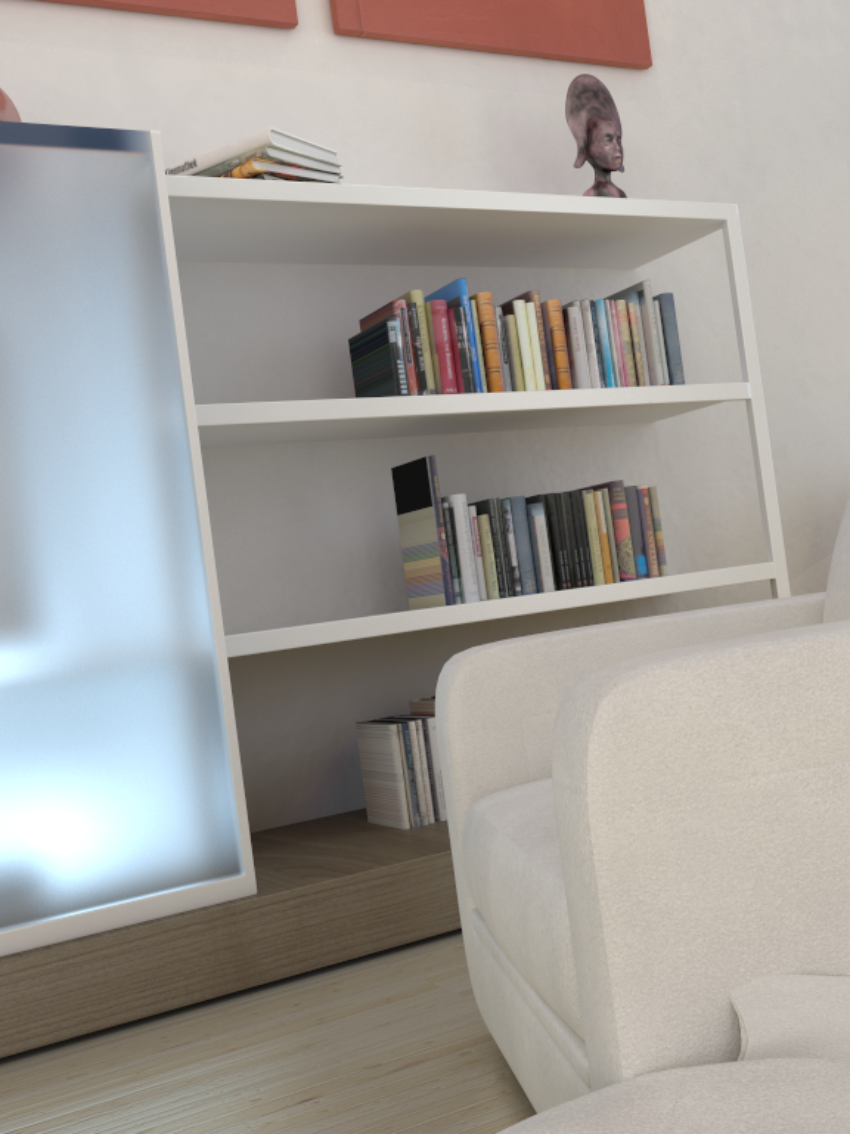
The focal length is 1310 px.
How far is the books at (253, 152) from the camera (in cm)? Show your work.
Endpoints: (166, 170), (341, 178)
Real span ~ 39.7 cm
Span in the image = sqrt((341 - 166)**2 + (178 - 170)**2) = 175 px
Distance = focal length * real span / span in the image = 1310 * 39.7 / 175 = 297.2 cm
